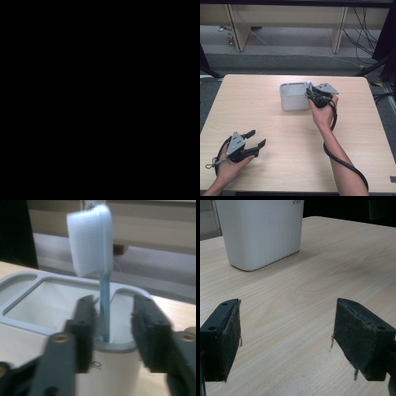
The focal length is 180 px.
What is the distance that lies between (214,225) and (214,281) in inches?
58.84

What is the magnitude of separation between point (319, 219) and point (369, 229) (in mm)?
173

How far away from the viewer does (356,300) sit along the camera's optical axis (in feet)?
0.760

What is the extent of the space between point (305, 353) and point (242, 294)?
0.119m

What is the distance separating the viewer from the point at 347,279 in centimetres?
27.4

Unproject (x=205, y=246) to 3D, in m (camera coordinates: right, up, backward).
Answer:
(-0.210, 0.118, -0.377)

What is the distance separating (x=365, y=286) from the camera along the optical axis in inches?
10.31

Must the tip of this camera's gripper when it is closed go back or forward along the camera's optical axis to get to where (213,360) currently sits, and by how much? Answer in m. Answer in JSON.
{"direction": "back", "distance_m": 0.047}

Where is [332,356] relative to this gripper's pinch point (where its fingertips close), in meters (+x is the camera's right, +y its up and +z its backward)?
(0.035, -0.043, -0.044)

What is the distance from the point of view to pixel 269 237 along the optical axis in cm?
27.6

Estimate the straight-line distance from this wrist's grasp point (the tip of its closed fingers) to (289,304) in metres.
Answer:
0.103

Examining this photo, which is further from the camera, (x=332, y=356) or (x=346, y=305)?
(x=332, y=356)

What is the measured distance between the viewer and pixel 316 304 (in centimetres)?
22.0

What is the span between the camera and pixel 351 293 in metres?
0.244

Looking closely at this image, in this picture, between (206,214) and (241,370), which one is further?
(206,214)

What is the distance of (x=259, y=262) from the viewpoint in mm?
279

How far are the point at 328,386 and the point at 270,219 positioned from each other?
0.759 ft

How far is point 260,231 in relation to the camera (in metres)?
0.255

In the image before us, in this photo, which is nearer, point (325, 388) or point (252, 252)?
point (325, 388)

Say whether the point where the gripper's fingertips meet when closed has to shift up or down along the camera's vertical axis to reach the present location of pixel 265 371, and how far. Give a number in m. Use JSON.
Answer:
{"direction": "down", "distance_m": 0.052}

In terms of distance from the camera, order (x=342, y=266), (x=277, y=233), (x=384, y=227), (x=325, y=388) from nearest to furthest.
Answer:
1. (x=325, y=388)
2. (x=277, y=233)
3. (x=342, y=266)
4. (x=384, y=227)

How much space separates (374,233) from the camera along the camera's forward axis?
0.481 meters

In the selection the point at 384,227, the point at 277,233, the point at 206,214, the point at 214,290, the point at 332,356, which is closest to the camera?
the point at 332,356

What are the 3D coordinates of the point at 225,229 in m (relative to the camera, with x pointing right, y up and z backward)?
(-0.110, 0.105, -0.256)

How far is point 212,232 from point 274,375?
166.6 cm

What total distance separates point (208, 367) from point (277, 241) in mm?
256

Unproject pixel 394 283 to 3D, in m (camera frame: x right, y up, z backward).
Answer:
(0.134, 0.020, -0.272)
